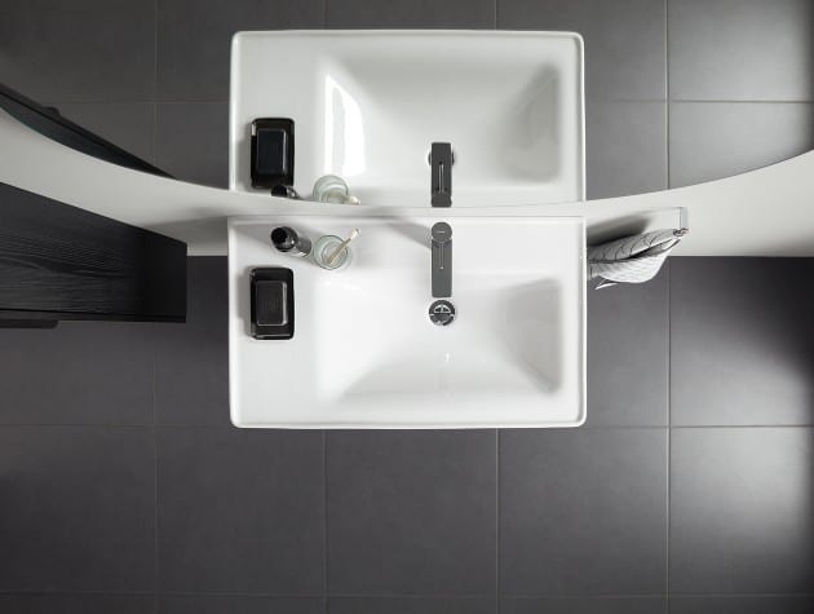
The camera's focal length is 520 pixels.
From the viewpoint of this photo, the dark gray floor tile at 583,512 is 1.8 m away.
In this image, the depth of the folded towel at 632,257 is roughly 1.2 m.
Between the square washbasin at 397,331 and the faucet spout at 442,260, the one that lies farther from the camera is the square washbasin.
The estimated depth of point 657,388 from the camera is 1.8 m.
